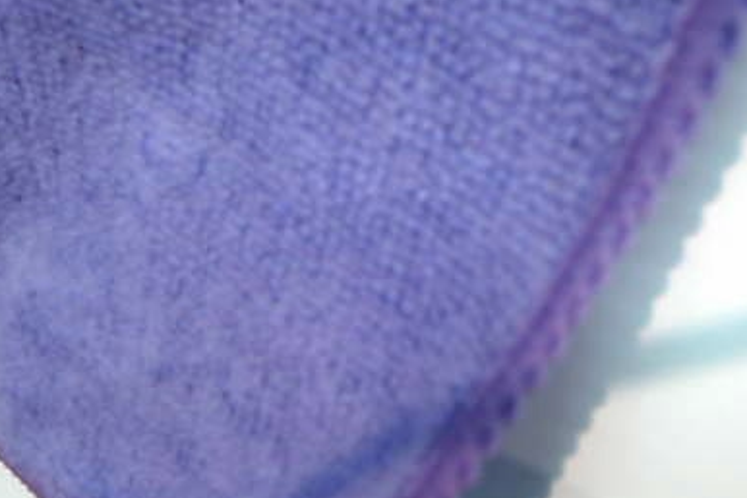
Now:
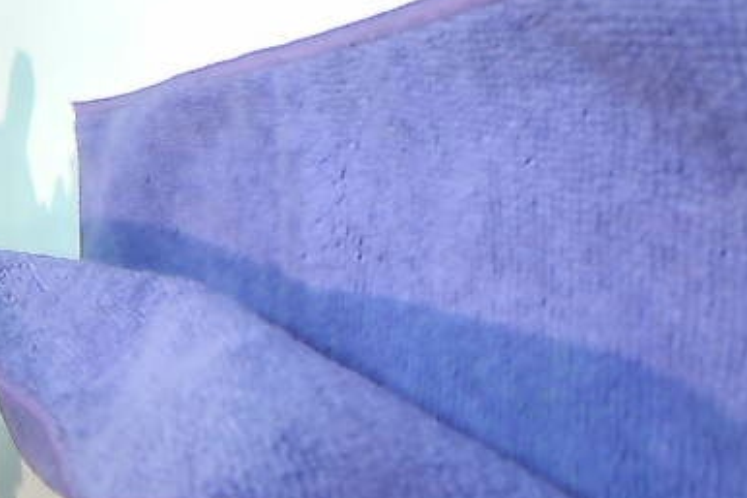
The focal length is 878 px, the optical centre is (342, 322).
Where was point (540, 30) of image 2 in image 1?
out of view
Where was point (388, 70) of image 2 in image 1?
out of view
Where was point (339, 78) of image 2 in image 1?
out of view
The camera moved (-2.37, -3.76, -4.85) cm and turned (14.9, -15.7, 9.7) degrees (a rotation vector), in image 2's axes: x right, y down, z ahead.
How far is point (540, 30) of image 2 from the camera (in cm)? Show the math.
Same point in image 1: out of view, so can't triangulate
Depth by eye ≈ 15.3 cm
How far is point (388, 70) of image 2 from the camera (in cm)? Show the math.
Same point in image 1: out of view, so can't triangulate
Depth by eye ≈ 18.8 cm
